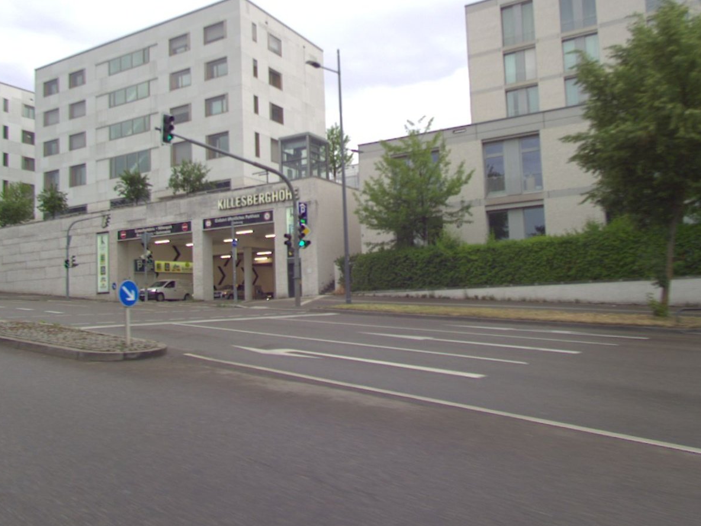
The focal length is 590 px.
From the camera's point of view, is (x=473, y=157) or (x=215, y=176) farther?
(x=215, y=176)

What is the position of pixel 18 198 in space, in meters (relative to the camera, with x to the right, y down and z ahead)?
(-33.49, -6.35, 58.55)

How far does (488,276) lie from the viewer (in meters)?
24.1

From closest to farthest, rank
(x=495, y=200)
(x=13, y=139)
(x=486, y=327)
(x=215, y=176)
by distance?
(x=486, y=327), (x=495, y=200), (x=215, y=176), (x=13, y=139)

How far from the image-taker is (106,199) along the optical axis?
51.8 m

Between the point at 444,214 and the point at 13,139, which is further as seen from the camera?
the point at 13,139

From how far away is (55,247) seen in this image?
47344 millimetres

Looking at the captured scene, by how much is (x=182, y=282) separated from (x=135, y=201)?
22.6 feet

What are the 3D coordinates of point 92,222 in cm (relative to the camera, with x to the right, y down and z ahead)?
(-2005, -308, 4532)

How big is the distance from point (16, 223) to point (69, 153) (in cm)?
791

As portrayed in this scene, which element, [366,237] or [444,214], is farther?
[366,237]

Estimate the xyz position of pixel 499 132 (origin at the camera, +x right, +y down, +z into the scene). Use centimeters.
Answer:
(767, -654, 3045)

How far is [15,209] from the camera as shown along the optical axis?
51.3 metres

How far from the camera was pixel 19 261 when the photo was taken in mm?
49499

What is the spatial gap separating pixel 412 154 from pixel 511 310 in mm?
10585

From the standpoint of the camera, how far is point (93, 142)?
52.9 meters

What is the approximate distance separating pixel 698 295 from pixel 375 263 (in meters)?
13.5

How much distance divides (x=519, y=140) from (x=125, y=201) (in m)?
34.6

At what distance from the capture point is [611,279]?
2083cm

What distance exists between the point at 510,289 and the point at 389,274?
6.31 meters

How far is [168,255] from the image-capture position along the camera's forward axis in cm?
4874

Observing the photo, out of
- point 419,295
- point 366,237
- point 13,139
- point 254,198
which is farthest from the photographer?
point 13,139

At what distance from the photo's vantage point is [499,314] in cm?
1704
